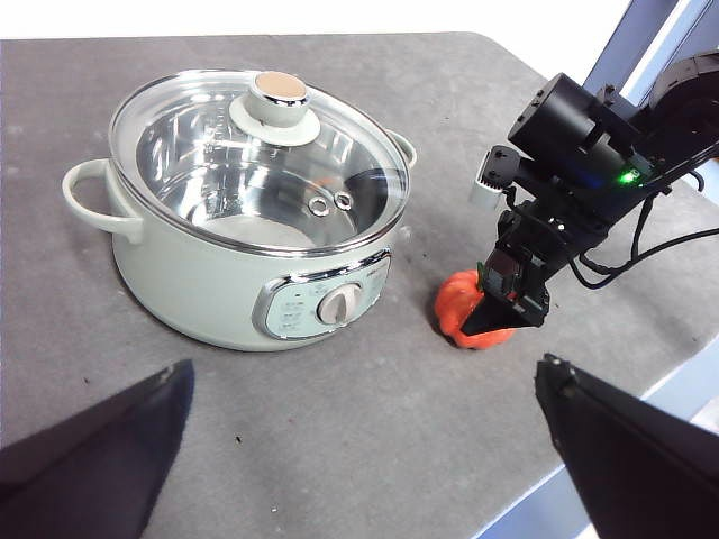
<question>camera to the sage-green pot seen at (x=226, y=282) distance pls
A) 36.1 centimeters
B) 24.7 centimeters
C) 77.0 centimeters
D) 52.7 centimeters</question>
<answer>A</answer>
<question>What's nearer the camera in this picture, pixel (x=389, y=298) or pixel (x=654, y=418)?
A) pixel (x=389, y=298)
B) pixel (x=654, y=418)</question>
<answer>B</answer>
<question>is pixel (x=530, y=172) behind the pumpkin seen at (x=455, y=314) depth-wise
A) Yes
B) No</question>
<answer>B</answer>
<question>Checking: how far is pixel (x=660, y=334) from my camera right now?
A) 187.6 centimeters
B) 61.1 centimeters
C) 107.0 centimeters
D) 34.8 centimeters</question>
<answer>B</answer>
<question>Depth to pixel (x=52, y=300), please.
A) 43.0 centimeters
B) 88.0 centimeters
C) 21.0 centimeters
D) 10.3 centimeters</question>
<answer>A</answer>
